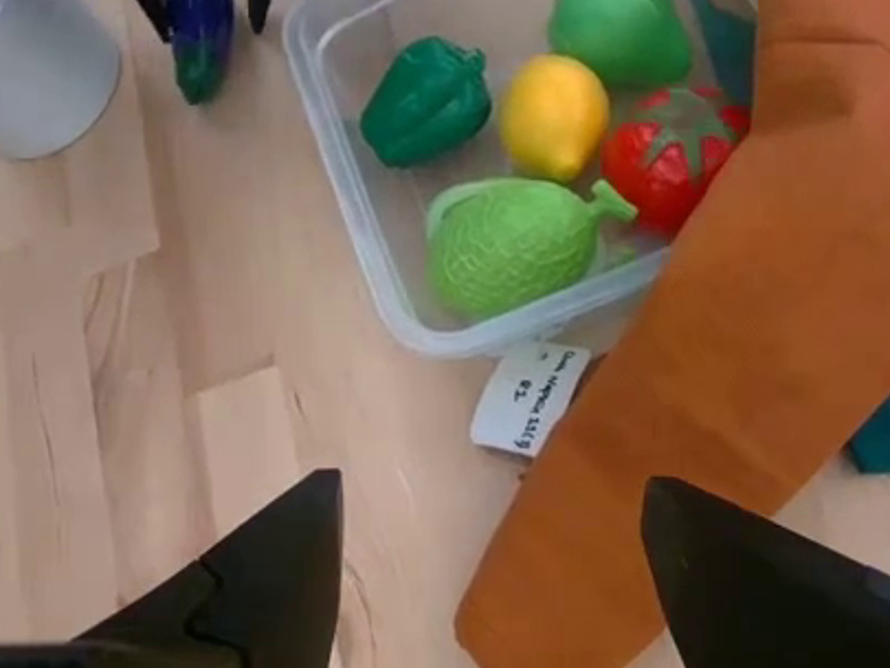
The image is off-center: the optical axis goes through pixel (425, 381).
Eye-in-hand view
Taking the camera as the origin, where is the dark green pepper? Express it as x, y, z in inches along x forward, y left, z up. (11.2, -0.2, 4.4)
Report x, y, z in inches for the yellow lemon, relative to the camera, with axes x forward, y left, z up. (10.6, -2.1, 4.2)
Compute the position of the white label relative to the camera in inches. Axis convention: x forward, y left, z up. (10.9, -1.8, 0.1)
